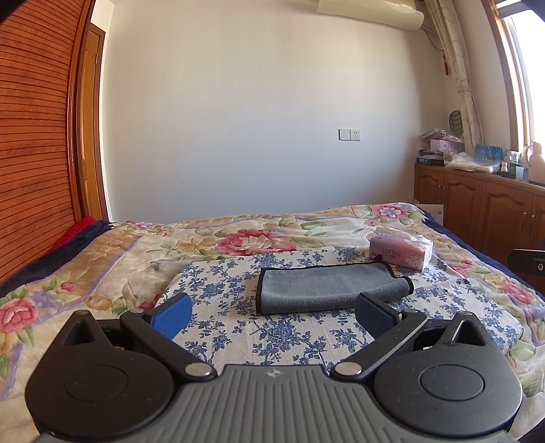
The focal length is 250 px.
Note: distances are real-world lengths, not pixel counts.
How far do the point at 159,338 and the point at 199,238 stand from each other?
0.890 meters

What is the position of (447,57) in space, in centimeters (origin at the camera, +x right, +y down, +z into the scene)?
(137.1, -142.5, 127.0)

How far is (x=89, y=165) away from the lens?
1.477 meters

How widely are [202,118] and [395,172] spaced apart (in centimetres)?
154.4

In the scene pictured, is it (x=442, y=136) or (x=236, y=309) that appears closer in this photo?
(x=236, y=309)

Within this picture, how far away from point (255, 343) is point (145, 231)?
2.616 feet

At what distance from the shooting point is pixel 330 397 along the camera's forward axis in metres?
0.051

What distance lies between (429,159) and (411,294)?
1644mm

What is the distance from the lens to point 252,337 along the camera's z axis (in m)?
0.369

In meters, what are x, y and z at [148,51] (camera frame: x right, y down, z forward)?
(-1.001, -1.461, 1.419)

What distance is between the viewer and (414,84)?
5.288 ft

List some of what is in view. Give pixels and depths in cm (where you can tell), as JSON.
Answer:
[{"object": "blue-flowered cloth", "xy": [218, 290], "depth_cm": 52.3}, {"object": "slatted wooden wardrobe", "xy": [31, 153]}, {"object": "pink tissue box", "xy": [402, 252], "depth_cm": 56.8}, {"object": "grey towel", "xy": [327, 286], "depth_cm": 50.0}]

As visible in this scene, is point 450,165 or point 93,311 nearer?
point 93,311

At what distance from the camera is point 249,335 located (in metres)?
0.374

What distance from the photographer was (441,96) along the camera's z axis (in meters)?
1.631

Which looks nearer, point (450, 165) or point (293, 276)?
point (293, 276)

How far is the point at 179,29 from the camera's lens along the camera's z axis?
1387 millimetres

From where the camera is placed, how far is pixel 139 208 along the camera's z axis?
5.926ft
